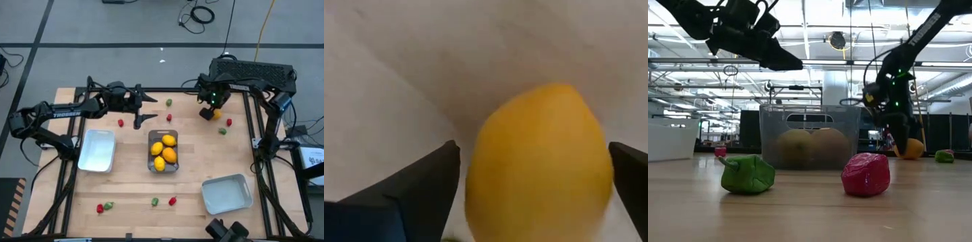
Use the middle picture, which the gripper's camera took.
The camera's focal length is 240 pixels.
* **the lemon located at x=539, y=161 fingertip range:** 4 centimeters
